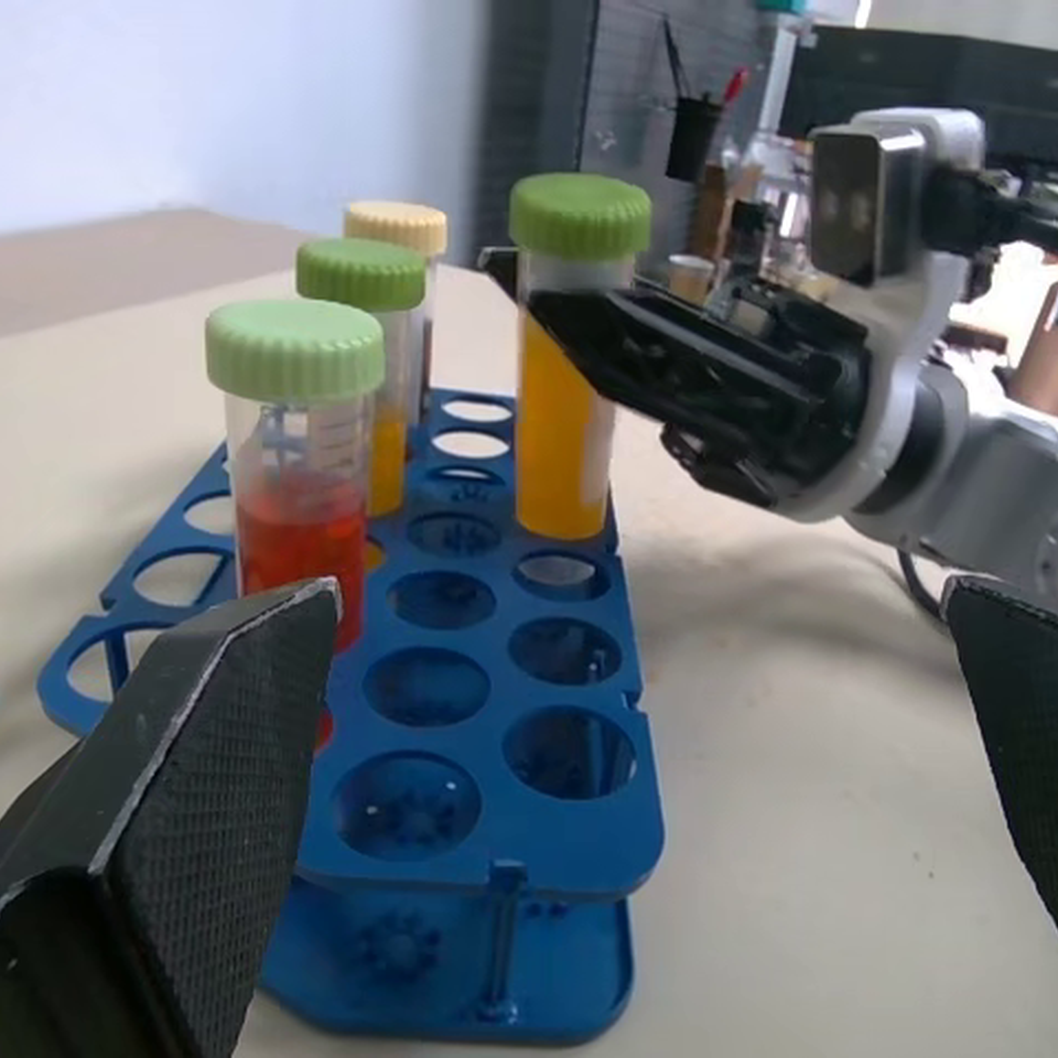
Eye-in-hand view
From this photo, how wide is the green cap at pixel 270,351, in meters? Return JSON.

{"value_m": 0.033}

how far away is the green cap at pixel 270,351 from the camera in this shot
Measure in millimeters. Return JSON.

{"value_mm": 161}

